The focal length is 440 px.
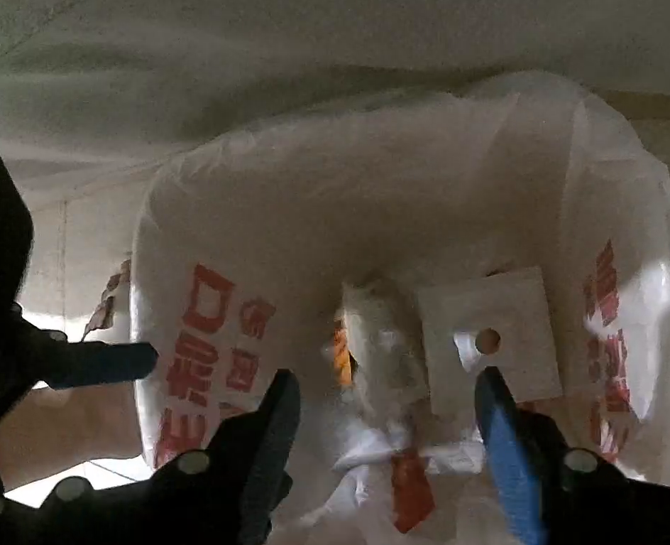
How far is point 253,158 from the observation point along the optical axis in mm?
178

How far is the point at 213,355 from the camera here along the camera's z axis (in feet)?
0.772

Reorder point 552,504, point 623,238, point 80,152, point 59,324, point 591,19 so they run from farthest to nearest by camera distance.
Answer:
point 59,324 → point 80,152 → point 623,238 → point 591,19 → point 552,504

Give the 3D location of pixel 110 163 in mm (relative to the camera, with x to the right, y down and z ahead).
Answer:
(-123, -58, 210)

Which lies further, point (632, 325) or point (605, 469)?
point (632, 325)

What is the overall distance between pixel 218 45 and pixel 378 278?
0.731 feet

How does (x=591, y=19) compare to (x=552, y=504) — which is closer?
(x=552, y=504)

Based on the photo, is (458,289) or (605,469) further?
(458,289)

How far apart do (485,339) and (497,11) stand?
23.8cm

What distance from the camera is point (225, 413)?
0.781 feet

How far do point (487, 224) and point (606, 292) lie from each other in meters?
0.095

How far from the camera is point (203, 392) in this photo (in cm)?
22.5

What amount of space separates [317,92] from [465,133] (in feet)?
0.181

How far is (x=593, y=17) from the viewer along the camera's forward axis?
8.6 cm

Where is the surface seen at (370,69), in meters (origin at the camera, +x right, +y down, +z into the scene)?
(0.010, -0.066, 0.133)

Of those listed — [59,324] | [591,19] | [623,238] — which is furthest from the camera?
[59,324]

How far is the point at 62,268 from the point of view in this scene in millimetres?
572

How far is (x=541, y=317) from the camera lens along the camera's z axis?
27.6cm

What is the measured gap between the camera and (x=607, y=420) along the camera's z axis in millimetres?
154

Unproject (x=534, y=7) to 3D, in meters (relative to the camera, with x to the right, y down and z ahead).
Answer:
(0.048, -0.068, 0.087)

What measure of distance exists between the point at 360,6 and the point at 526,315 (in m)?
0.246

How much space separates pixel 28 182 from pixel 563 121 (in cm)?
27.4

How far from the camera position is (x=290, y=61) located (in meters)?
0.125
